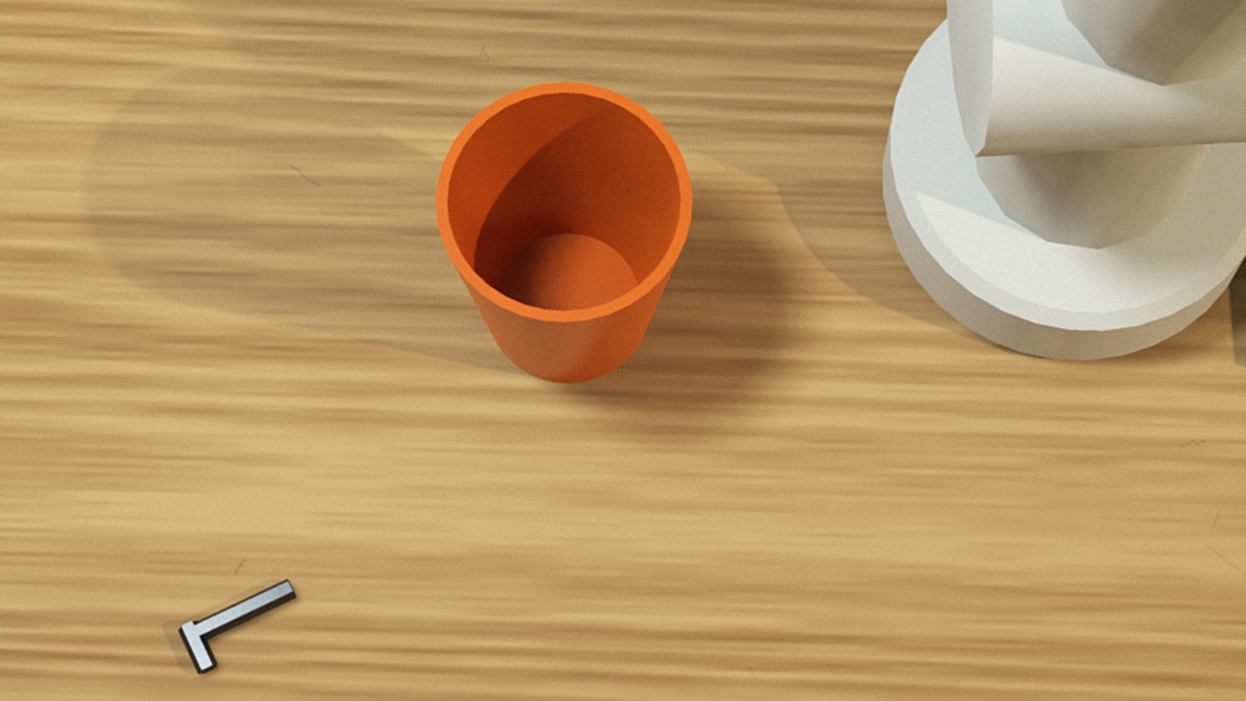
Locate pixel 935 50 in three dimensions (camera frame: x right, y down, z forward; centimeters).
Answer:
(8.9, -8.6, 88.7)

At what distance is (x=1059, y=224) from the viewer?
0.854 meters

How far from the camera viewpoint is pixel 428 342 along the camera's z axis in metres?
0.896

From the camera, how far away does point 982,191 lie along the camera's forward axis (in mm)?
873

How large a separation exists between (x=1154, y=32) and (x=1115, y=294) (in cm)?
17.5

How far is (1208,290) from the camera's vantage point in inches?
34.18

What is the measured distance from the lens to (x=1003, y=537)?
2.881 feet

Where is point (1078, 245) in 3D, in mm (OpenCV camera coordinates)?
(127, -29, 868)

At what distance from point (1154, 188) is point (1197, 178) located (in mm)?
49

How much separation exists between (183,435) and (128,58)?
11.9 cm

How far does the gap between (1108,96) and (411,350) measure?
24.0 cm

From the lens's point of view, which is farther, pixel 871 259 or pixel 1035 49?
pixel 871 259

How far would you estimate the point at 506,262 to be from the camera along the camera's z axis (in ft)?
2.941

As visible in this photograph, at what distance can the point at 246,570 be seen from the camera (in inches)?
34.43

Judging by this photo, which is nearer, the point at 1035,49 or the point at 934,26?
the point at 1035,49

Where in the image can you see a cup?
[565, 224]

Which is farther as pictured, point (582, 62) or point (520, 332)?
point (582, 62)

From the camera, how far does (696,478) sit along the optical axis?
0.883m
